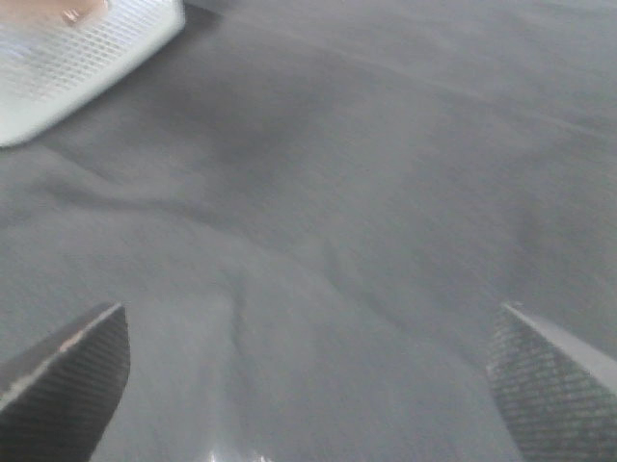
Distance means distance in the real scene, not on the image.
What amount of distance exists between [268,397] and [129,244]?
184mm

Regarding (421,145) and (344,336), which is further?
(421,145)

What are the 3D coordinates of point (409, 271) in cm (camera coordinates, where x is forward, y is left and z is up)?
(41.0, -8.5, -4.9)

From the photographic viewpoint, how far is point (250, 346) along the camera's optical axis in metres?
0.370

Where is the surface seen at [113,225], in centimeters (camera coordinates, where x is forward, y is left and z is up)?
(43.9, 17.7, -1.0)

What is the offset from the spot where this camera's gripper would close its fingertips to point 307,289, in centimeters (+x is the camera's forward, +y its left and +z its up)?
(28.0, 0.2, -3.1)

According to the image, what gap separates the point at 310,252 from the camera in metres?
0.421

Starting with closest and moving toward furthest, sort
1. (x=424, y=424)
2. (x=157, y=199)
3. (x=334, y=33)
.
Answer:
(x=424, y=424) < (x=157, y=199) < (x=334, y=33)

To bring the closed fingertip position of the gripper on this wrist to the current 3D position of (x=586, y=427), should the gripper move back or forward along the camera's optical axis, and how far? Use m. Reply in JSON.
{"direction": "back", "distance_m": 0.037}

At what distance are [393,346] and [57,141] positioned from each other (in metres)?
0.390

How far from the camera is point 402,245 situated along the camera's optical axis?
0.426 m

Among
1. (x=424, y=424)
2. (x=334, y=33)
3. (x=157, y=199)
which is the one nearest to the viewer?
(x=424, y=424)

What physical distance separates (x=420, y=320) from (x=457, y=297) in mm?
38

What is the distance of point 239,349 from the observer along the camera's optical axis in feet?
1.208

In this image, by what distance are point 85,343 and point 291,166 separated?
0.394 m

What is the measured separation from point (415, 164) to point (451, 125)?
73 mm

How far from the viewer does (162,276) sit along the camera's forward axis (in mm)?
407

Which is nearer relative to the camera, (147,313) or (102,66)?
(147,313)

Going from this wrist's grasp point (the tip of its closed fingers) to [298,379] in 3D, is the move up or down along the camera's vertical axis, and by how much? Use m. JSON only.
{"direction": "down", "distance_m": 0.090}

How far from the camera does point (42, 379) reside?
8.4 centimetres

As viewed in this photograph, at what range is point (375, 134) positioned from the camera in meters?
0.511

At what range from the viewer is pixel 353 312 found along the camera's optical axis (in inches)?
15.24

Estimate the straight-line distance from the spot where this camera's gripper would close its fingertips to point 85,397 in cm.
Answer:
5.1

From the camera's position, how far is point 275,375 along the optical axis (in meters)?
0.356

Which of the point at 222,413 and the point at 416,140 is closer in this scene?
the point at 222,413

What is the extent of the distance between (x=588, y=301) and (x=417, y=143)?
213 mm

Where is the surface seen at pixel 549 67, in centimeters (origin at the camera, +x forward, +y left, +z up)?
(57.7, -28.6, 17.4)
